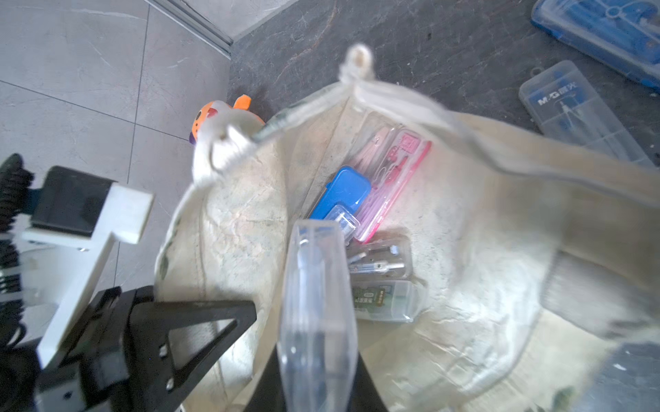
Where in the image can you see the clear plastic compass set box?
[315, 303]

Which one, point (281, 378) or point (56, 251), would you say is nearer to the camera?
point (281, 378)

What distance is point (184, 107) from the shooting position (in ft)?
1.973

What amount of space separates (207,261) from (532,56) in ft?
1.231

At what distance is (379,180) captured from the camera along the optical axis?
0.754 feet

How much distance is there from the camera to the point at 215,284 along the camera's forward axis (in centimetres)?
16.3

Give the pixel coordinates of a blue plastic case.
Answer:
[345,192]

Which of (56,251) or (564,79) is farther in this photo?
(564,79)

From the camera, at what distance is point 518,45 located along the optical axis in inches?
10.26

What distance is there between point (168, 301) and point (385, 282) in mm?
183

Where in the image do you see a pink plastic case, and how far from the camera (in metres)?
[394, 171], 0.224 metres

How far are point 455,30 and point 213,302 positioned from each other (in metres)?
0.399

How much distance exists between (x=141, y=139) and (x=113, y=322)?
1.771 ft

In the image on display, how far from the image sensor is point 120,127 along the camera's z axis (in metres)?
0.511

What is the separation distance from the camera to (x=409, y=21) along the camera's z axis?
34.0 centimetres

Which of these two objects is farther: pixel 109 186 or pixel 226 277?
pixel 226 277

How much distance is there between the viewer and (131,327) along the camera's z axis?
0.456ft

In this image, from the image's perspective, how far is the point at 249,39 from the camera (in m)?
0.590

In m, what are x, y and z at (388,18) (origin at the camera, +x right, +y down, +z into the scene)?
(0.106, -0.274, 0.360)

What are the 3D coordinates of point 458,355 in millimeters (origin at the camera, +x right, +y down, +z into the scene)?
(116, 117, 194)
